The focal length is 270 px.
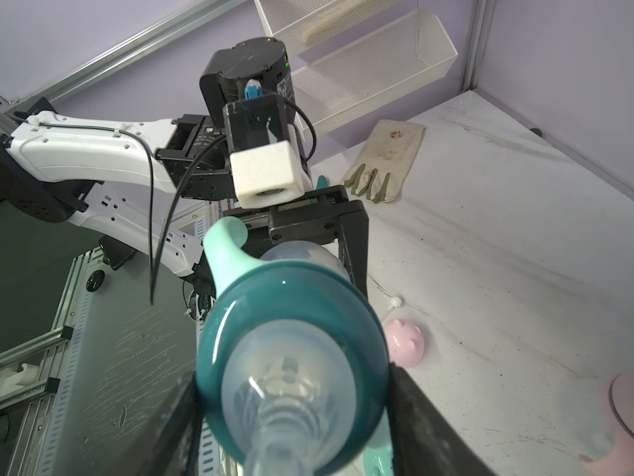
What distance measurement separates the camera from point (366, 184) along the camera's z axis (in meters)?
0.657

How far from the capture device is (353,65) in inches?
23.86

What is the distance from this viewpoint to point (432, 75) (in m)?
0.561

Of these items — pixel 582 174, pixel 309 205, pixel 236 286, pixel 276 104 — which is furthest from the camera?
pixel 582 174

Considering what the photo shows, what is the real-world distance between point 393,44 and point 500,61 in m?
0.273

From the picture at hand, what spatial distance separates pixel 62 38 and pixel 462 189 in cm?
81.5

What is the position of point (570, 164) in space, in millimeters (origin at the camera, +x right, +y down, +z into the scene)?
(484, -132, 567)

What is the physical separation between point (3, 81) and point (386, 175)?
0.798 m

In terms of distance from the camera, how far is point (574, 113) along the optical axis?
0.571 meters

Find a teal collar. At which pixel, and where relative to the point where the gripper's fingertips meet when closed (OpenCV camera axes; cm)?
(293,321), offset (0.2, -2.6, -1.9)

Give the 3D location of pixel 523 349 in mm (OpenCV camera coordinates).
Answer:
(301, 153, 433)

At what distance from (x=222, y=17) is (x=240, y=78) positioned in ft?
1.435

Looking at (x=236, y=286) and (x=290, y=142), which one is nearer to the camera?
(x=236, y=286)

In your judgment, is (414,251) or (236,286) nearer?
(236,286)

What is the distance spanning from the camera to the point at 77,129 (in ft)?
0.862

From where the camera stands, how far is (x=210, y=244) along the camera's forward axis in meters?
0.125

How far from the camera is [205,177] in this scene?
24.7 cm

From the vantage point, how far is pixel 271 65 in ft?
0.590
